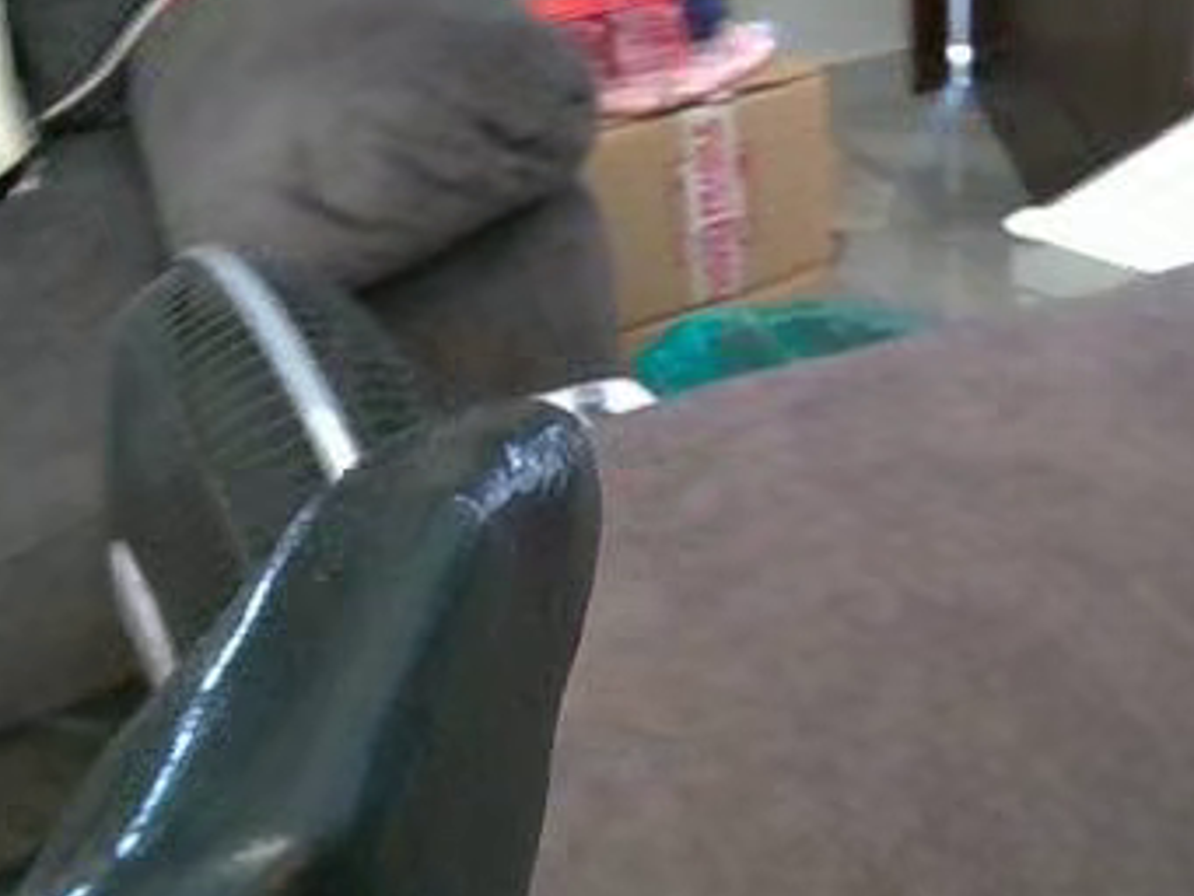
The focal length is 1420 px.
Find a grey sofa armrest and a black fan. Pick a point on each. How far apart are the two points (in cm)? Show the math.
Grey sofa armrest: at (351, 103), depth ≈ 84.7 cm
Black fan: at (257, 383), depth ≈ 60.8 cm
Difference in the image plane ≈ 19.2 cm
Depth difference = 84.7 - 60.8 = 23.9 cm
Straight-line distance = sqrt(difference in the image plane^2 + depth difference^2) = sqrt(19.2^2 + 23.9^2) = 30.7 cm
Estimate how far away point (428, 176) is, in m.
0.845
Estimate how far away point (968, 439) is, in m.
0.486
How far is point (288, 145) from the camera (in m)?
0.845
